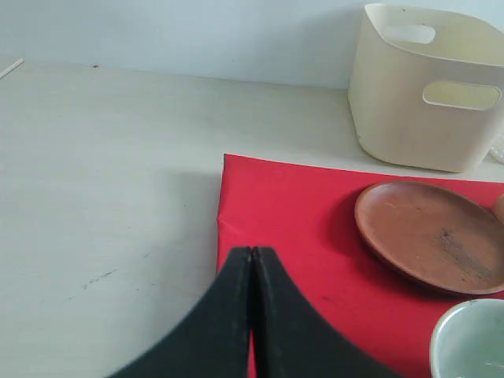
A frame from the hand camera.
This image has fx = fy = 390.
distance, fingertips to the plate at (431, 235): 0.30 meters
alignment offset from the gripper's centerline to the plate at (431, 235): 0.17 meters right / 0.11 meters down
